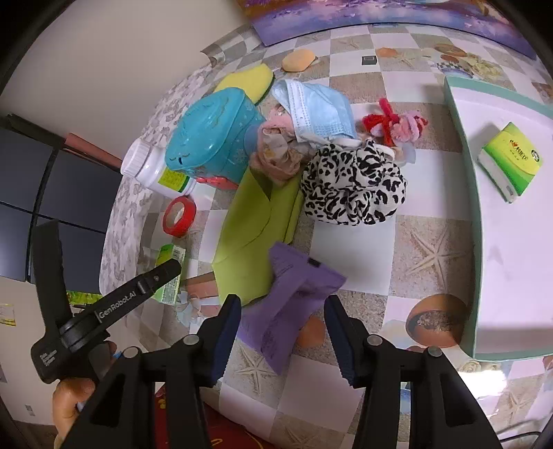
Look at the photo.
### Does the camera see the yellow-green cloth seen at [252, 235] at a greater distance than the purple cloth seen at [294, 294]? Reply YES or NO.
YES

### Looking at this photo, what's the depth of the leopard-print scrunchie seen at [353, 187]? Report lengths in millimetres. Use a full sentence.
In this image, the depth of the leopard-print scrunchie seen at [353, 187] is roughly 126 millimetres.

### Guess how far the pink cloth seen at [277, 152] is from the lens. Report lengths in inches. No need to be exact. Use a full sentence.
The pink cloth seen at [277, 152] is at a depth of 7 inches.

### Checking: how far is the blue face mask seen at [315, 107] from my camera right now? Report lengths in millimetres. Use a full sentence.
The depth of the blue face mask seen at [315, 107] is 151 millimetres.

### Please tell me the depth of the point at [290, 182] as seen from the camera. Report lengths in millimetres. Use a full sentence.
The point at [290, 182] sits 182 millimetres from the camera.

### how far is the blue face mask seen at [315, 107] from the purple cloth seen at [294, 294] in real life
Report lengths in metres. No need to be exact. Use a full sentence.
The real-world distance between the purple cloth seen at [294, 294] and the blue face mask seen at [315, 107] is approximately 0.15 metres.

